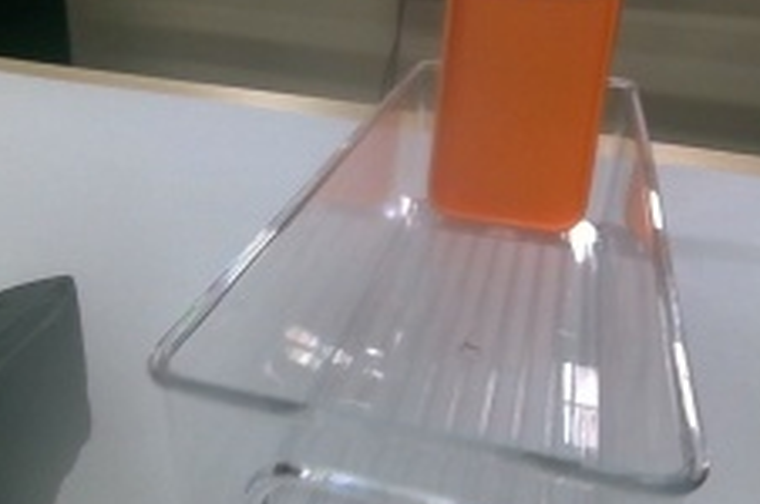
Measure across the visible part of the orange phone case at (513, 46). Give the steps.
Actual span ≈ 7.5 cm
Edge pixels: (444, 37), (611, 60)
Span in the image = √((611 − 444)² + (60 − 37)²) = 169 px
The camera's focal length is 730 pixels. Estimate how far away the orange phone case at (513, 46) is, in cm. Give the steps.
Distance from the camera = focal length × actual span ÷ span in the image = 730 × 7.5 ÷ 169 = 32.4 cm
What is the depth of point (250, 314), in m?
0.174
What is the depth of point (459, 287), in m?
0.300
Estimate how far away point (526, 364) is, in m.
0.257
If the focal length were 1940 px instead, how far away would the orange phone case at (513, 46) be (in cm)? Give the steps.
Distance from the camera = focal length × actual span ÷ span in the image = 1940 × 7.5 ÷ 169 = 86.1 cm
